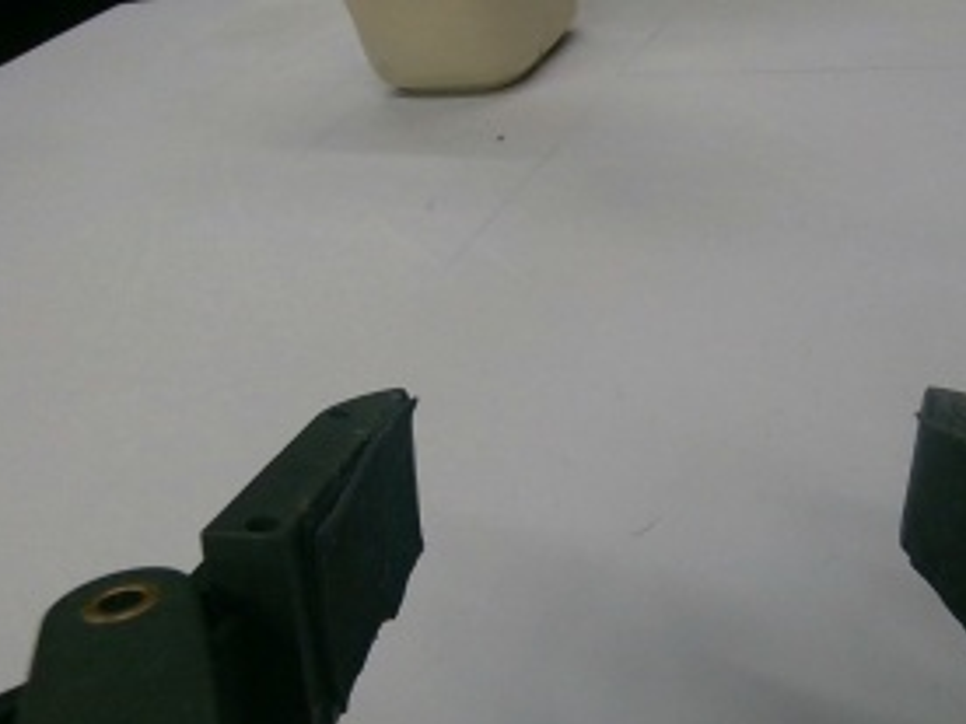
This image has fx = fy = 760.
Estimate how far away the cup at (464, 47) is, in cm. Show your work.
Real size ≈ 8.1 cm
Opposite edges: (365, 47), (554, 47)
Size in the image = 554 − 365 = 189 px
Depth = focal length × real size / size in the image = 760 × 8.1 / 189 = 32.6 cm
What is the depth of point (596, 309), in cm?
20.5
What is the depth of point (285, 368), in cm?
21.4
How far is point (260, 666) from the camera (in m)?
0.07
